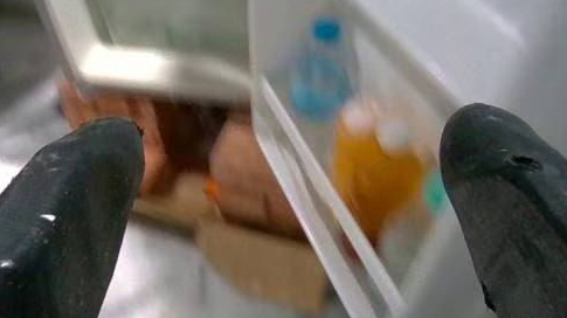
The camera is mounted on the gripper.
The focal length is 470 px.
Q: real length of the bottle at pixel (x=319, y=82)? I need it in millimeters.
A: 117 millimeters.
